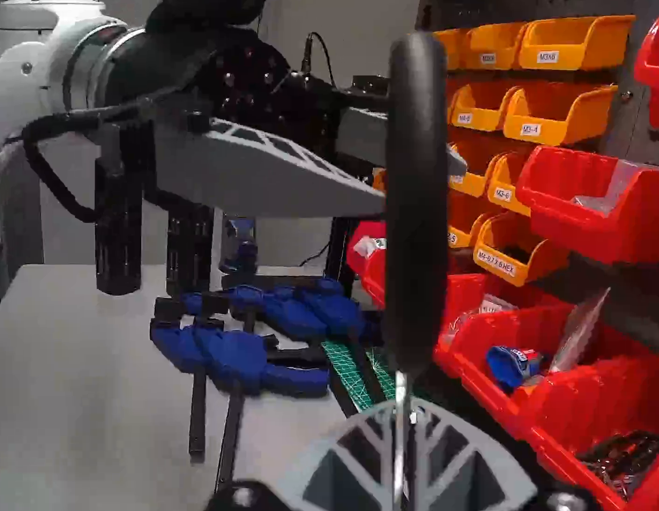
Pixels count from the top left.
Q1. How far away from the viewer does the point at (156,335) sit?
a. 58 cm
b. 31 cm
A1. a. 58 cm

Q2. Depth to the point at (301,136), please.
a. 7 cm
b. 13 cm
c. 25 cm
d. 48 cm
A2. c. 25 cm

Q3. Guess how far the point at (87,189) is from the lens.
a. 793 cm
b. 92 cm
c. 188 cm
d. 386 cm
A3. c. 188 cm

